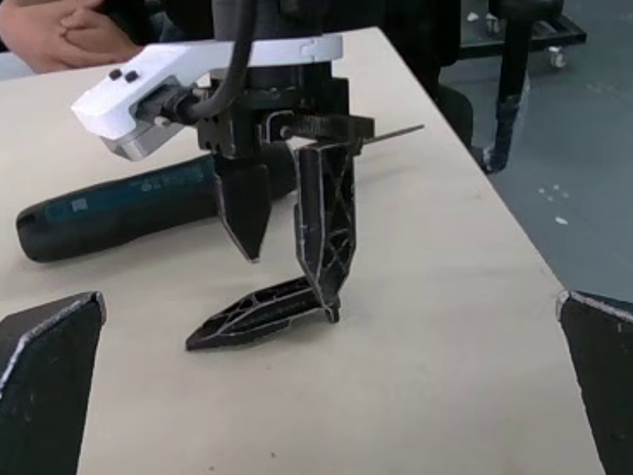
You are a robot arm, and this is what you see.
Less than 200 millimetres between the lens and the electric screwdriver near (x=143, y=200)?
No.
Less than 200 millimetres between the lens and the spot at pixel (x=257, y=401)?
No.
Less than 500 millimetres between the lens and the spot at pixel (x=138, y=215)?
Yes.
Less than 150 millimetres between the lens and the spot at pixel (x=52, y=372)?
Yes.
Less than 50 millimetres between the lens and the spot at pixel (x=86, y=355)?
No.
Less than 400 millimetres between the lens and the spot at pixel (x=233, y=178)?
Yes.
